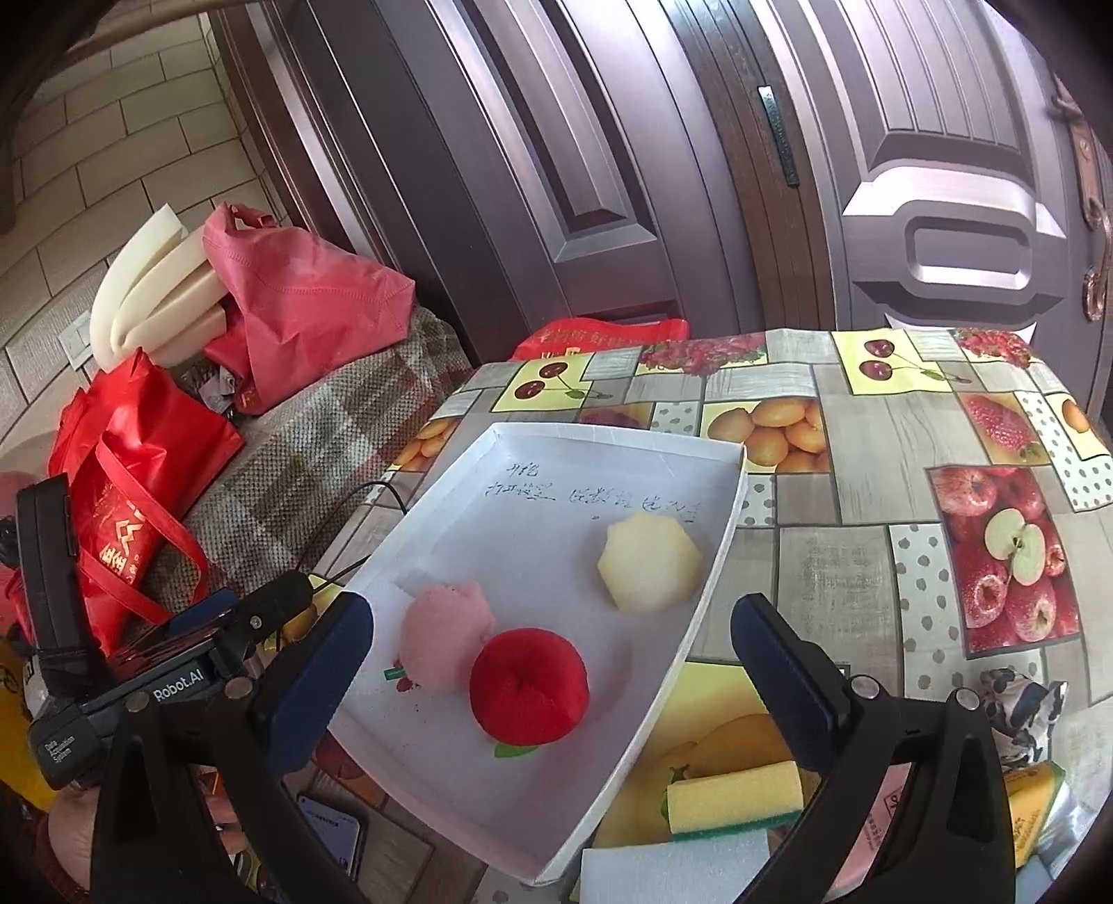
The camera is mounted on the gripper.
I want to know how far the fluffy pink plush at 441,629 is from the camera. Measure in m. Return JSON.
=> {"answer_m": 0.25}
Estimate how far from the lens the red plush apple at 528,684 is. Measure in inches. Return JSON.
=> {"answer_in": 8}
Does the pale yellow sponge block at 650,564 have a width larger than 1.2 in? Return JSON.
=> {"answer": true}
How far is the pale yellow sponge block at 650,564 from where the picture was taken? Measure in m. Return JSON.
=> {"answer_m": 0.26}
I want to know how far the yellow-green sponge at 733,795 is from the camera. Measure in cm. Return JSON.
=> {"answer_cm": 13}
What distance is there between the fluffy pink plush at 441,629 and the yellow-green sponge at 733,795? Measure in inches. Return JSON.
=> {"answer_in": 8}
